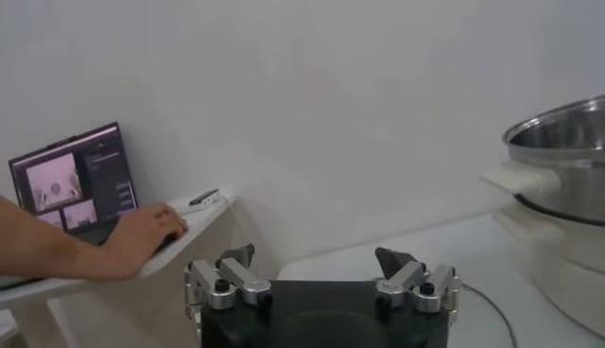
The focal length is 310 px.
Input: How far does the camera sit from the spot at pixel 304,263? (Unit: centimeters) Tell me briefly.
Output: The spot at pixel 304,263 has a depth from the camera of 73.3 cm.
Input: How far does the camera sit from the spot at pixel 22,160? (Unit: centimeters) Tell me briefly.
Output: The spot at pixel 22,160 has a depth from the camera of 83.3 cm.
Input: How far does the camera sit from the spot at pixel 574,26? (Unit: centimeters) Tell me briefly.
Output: The spot at pixel 574,26 has a depth from the camera of 57.2 cm.
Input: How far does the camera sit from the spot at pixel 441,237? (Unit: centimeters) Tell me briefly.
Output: The spot at pixel 441,237 has a depth from the camera of 63.7 cm.
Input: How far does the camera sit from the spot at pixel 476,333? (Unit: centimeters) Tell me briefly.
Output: The spot at pixel 476,333 has a depth from the camera of 39.8 cm.
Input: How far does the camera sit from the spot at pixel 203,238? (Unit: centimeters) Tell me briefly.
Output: The spot at pixel 203,238 has a depth from the camera of 79.4 cm.
